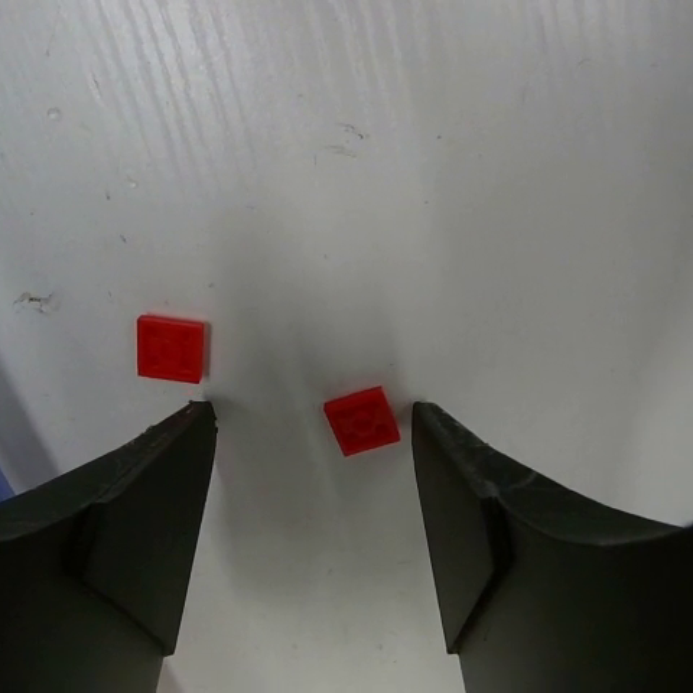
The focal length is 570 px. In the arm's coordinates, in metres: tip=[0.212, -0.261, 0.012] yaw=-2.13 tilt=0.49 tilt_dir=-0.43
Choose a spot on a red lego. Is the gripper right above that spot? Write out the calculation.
Red lego: at (358, 419)
Going straight down, the gripper lands at: (308, 414)
Gap right in the picture: about 0.013 m
Gap up in the picture: about 0.000 m
Picture right, in the arm's axes = (cos(yaw), sin(yaw)) = (cos(-2.13), sin(-2.13)) = (-0.531, -0.848)
Picture up, in the arm's axes = (-sin(yaw), cos(yaw)) = (0.848, -0.531)
Move = gap right * picture right + gap up * picture up = 0.013 * (-0.531, -0.848) + 0.000 * (0.848, -0.531) = (-0.007, -0.011) m
New position = tip + move = (0.212, -0.261) + (-0.007, -0.011) = (0.205, -0.272) m
Length of the move = sqrt((-0.007)^2 + (-0.011)^2) = 0.013 m
Lined up (within 0.02 m)? 0.013 < 0.02, so yes
